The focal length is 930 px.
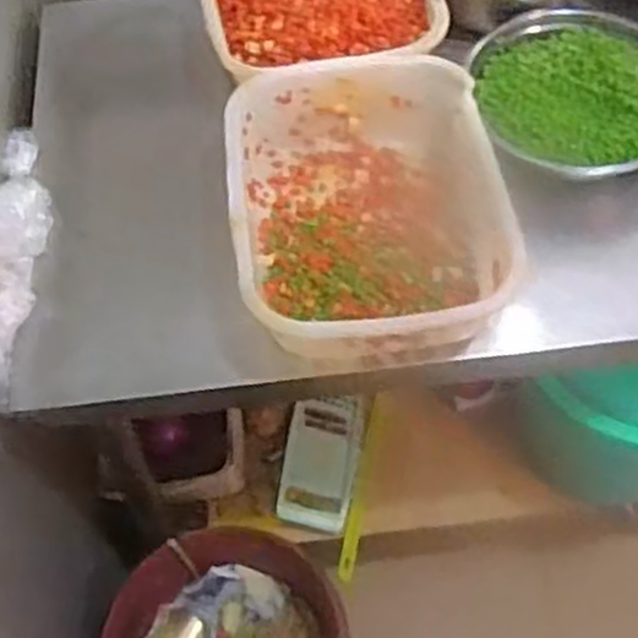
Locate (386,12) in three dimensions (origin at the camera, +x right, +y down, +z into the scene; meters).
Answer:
(0.077, -0.348, 1.056)

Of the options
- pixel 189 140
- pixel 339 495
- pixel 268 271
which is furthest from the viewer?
pixel 339 495

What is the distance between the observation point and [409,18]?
106.1 centimetres

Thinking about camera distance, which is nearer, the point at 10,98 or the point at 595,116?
the point at 595,116

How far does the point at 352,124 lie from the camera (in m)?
1.032

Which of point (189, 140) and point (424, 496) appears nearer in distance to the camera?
point (189, 140)

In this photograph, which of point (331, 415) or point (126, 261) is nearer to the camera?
point (126, 261)

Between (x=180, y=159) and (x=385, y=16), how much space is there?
28.4 centimetres

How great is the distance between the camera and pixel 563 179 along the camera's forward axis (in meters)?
0.982

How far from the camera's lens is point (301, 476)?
1428 millimetres

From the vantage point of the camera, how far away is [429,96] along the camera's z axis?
1.003 m

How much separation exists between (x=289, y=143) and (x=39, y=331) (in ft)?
1.108

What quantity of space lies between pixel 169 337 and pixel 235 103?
0.253 metres

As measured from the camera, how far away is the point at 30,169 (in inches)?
41.92

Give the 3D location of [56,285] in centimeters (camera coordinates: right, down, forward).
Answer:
(-28.6, -3.6, 101.1)

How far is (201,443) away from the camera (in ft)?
4.861

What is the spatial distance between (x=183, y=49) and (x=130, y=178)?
168 millimetres

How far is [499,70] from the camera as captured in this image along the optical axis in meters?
1.049

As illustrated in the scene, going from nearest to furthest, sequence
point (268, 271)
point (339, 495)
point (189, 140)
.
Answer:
point (268, 271) < point (189, 140) < point (339, 495)

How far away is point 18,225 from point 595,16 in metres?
0.687

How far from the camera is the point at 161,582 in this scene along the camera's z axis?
1.272m

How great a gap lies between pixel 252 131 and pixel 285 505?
1.981 ft

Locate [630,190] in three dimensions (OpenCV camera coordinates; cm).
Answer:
(33.8, -14.0, 101.7)
